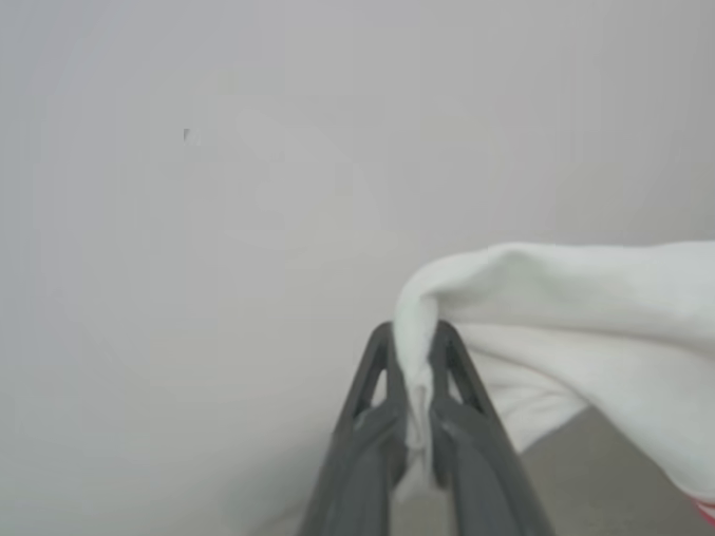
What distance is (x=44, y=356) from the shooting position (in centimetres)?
47.3

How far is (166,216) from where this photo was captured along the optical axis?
0.405 m

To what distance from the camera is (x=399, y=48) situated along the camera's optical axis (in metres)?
0.346

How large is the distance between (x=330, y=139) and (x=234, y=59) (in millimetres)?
82

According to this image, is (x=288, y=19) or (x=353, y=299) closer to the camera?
(x=288, y=19)

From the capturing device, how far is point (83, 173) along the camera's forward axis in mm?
376

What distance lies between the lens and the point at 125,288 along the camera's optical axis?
0.440 meters

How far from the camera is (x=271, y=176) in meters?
0.395

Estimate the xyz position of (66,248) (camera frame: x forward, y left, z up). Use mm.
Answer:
(410, 217, 15)

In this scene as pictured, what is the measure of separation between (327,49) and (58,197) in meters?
0.217

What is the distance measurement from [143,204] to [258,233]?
0.085 m

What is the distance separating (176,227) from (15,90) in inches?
5.20

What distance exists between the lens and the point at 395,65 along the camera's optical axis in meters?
0.353

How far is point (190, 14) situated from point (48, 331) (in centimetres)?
29.2

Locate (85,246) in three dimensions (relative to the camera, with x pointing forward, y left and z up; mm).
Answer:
(411, 204, 16)

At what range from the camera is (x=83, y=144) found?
36.3 cm

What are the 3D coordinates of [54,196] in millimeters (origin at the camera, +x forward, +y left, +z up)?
(384, 212, 50)

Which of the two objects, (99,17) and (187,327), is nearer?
(99,17)

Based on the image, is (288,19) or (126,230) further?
(126,230)

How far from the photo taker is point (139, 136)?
0.365m

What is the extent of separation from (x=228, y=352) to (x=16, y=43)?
0.957 feet
